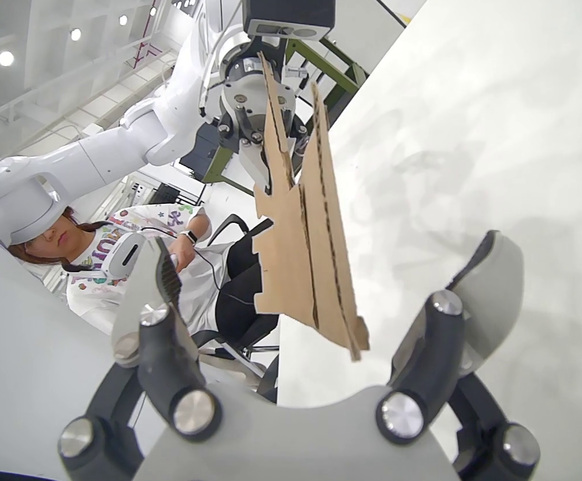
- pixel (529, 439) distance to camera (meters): 0.061
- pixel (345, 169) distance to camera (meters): 0.489
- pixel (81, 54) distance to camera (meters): 4.763
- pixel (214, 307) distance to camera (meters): 0.931
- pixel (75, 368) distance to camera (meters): 0.408
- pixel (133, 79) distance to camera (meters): 5.706
